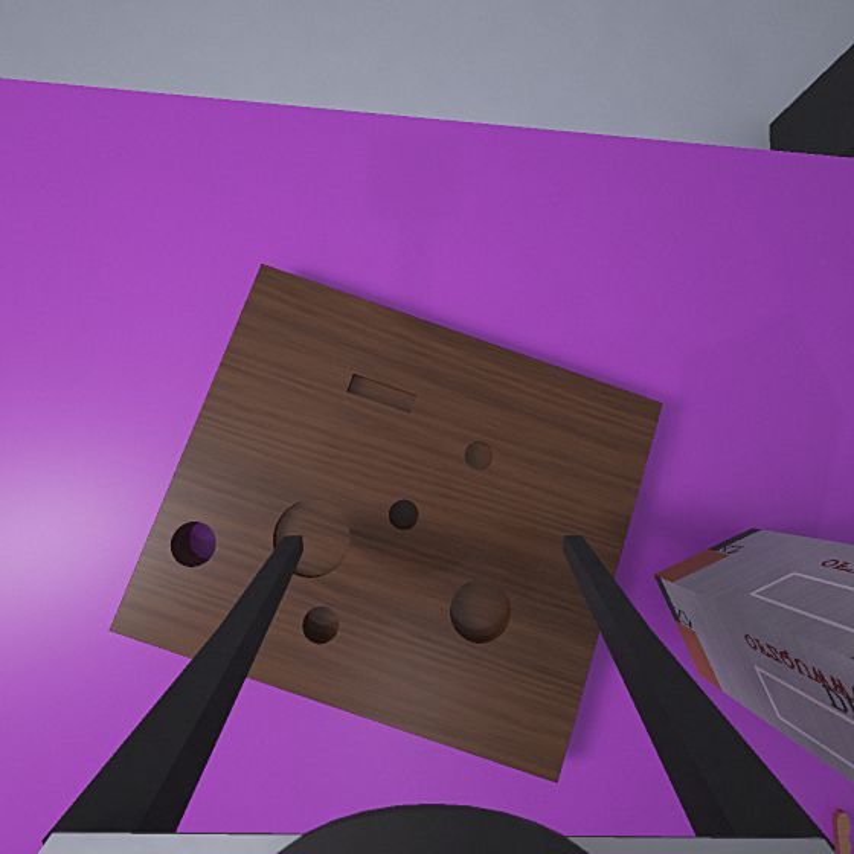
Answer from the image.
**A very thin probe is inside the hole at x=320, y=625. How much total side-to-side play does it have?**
17 millimeters.

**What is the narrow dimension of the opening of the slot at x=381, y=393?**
10 millimeters.

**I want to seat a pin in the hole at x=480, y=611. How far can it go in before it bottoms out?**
7 millimeters.

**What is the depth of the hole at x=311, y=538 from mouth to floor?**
4 millimeters.

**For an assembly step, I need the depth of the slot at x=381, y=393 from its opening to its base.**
4 millimeters.

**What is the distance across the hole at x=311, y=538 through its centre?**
35 millimeters.

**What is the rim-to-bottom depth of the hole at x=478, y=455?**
4 millimeters.

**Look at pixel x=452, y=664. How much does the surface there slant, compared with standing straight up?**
90 deg.

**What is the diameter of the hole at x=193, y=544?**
20 millimeters.

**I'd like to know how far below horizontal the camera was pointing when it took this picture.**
83 deg.

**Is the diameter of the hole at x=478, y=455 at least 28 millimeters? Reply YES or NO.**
NO.

